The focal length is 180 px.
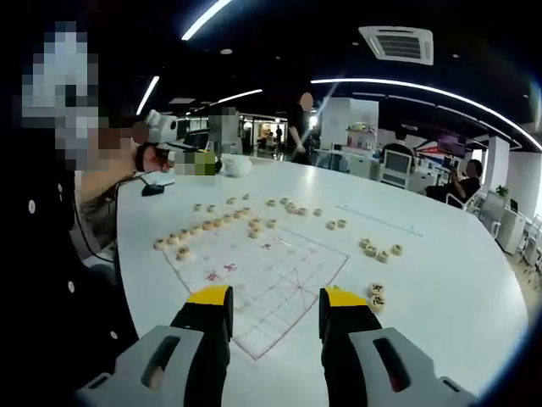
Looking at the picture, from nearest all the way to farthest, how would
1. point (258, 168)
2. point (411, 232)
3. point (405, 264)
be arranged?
point (405, 264)
point (411, 232)
point (258, 168)

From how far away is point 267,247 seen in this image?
329 millimetres

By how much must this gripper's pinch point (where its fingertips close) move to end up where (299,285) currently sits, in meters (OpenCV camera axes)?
(0.022, 0.063, 0.113)

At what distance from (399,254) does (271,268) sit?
26.7 centimetres

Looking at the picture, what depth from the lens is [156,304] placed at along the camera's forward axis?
0.17 meters

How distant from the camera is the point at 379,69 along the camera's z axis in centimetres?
233.8

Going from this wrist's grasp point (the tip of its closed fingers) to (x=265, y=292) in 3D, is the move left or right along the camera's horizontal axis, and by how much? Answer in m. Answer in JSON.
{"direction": "left", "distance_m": 0.026}

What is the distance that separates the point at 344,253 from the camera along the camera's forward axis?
31.6cm

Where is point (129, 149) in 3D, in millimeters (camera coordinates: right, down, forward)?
(-341, -127, 294)

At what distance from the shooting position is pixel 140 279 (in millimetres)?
206

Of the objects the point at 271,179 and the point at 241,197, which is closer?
the point at 241,197

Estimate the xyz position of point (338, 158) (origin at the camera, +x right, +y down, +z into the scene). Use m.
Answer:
(1.577, -1.178, 4.267)

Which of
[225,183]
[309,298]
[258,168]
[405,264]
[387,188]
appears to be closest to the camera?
[309,298]

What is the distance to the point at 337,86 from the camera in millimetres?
4071

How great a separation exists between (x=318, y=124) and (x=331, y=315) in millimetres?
5667

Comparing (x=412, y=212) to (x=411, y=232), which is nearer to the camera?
(x=411, y=232)

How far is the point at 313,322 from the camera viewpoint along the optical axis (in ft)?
0.59

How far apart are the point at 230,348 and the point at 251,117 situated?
589.4cm

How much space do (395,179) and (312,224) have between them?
248.6 cm

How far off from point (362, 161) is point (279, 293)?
3182mm

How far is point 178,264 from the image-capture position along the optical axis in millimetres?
258

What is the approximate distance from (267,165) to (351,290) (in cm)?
101.9

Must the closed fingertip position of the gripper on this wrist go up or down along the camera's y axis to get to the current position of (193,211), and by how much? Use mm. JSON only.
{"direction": "up", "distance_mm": 35}

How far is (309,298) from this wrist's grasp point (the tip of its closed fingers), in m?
0.12

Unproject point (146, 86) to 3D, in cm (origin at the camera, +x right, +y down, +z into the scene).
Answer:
(-336.4, -307.1, 292.1)

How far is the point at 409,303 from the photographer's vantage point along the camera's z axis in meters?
0.18

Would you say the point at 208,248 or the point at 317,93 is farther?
the point at 317,93
